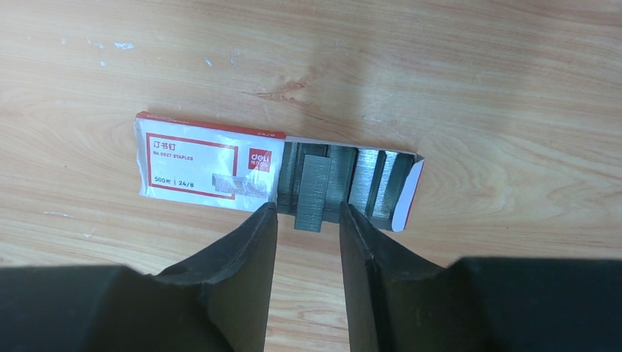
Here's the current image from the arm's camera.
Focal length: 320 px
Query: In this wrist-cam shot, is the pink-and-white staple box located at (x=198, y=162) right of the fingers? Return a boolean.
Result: false
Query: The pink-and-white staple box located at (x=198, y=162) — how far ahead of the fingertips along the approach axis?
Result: About 15 mm along the axis.
